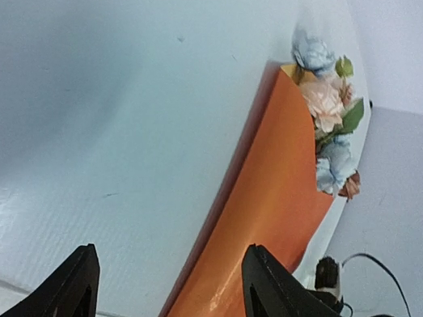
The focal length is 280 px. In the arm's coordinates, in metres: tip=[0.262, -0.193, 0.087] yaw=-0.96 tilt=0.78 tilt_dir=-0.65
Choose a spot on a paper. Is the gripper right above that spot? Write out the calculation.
Paper: pixel (278, 172)
Going straight down, the gripper lands at: (76, 180)
Gap right in the image ≈ 0.163 m
Gap up in the image ≈ -0.030 m (measured parallel to the ground, though from here the point appears above the landing spot)
Image right, in the arm's axes = (cos(yaw), sin(yaw)) = (cos(-0.96), sin(-0.96)) = (0.574, -0.819)
Image up, in the arm's axes = (-sin(yaw), cos(yaw)) = (0.819, 0.574)
Move = gap right × image right + gap up × image up = 0.163 × (0.574, -0.819) + (-0.030) × (0.819, 0.574) = (0.069, -0.151) m
Goal = tip + move = (0.262, -0.193) + (0.069, -0.151) = (0.331, -0.344) m
Distance to move = √(0.069² + (-0.151)²) = 0.166 m
Lined up (within 0.02 m)? 0.166 ≥ 0.02, so no
